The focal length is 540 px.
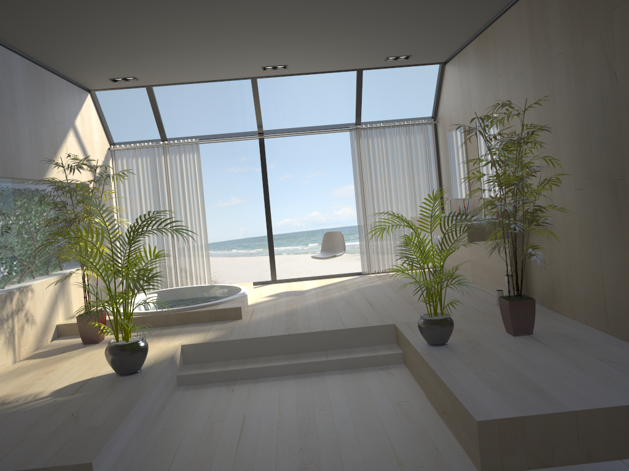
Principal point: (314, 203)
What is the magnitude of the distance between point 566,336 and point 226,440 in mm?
2441

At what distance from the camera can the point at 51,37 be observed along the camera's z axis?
4.78 meters

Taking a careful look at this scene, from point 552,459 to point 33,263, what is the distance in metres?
4.57

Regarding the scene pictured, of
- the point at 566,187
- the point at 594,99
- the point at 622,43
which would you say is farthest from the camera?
the point at 566,187

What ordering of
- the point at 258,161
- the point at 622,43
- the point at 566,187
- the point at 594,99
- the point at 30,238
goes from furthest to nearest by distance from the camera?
the point at 258,161 → the point at 30,238 → the point at 566,187 → the point at 594,99 → the point at 622,43

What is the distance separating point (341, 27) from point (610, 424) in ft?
13.0

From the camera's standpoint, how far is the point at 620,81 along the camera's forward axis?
346cm

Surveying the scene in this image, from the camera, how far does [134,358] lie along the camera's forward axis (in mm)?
3833

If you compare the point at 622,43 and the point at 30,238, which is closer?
the point at 622,43

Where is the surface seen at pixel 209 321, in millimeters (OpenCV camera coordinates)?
(-1044, 1186, 5422)

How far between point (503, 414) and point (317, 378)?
6.08 feet

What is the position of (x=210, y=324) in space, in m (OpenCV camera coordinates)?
(-1.01, 1.19, 5.31)

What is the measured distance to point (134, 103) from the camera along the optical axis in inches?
652

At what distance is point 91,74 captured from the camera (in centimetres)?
612

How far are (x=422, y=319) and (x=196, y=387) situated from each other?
73.0 inches

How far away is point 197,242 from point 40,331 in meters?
2.68

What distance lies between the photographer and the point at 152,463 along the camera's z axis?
3.05 meters

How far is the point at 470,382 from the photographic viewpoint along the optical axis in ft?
10.3

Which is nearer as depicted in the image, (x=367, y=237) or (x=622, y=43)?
(x=622, y=43)

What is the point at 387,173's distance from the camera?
7.62m

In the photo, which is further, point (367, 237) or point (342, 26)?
point (367, 237)

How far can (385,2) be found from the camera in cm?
463

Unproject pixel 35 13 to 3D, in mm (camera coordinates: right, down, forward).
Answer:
(-2156, -1463, 4198)
